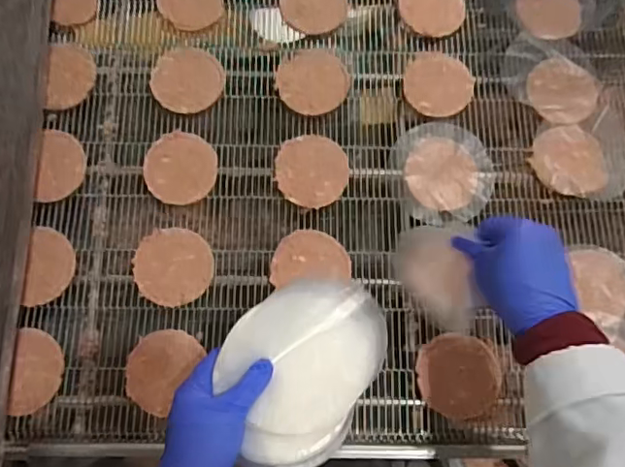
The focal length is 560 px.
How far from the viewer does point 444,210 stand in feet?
2.08

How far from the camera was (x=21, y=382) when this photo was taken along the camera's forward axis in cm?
54.8

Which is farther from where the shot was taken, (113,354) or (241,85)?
(241,85)

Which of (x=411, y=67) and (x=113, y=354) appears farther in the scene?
(x=411, y=67)

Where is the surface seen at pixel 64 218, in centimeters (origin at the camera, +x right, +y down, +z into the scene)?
(-27.4, -1.6, 61.1)

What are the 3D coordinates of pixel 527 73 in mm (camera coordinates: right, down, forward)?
(260, -193, 694)

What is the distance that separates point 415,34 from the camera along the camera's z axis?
706mm

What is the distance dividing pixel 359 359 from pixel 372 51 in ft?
1.33

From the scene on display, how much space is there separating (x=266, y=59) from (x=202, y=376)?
399 millimetres

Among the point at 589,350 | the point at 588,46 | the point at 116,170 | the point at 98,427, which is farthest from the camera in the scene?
the point at 588,46

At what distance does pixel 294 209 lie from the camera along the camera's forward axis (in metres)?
0.63

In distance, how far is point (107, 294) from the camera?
0.59 m

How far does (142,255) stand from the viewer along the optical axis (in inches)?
23.64

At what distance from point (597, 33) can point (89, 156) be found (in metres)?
0.64

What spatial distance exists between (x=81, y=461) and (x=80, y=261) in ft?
1.30

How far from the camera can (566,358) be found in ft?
1.29

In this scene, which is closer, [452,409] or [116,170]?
[452,409]

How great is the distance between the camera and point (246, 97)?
67.5 centimetres

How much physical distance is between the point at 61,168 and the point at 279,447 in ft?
1.33

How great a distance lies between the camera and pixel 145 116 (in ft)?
2.17

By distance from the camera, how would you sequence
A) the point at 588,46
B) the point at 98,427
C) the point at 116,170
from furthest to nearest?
the point at 588,46, the point at 116,170, the point at 98,427

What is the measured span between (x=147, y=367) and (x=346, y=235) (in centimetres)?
25.6

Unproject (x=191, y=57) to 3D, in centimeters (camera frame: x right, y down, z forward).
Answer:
(-14.6, -21.1, 68.3)
